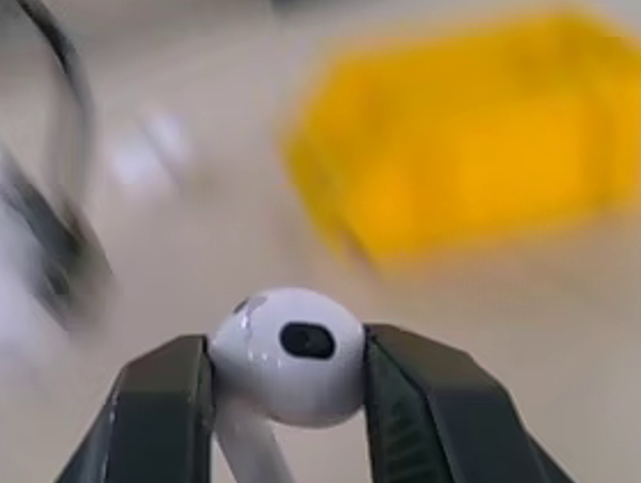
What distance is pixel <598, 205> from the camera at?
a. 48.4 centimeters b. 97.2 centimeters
a
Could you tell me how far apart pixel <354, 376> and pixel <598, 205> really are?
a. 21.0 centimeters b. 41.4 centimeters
b
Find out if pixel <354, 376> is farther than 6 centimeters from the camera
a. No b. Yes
b
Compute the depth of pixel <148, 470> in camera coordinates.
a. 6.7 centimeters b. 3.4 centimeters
a
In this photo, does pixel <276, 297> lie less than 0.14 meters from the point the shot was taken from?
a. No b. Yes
b
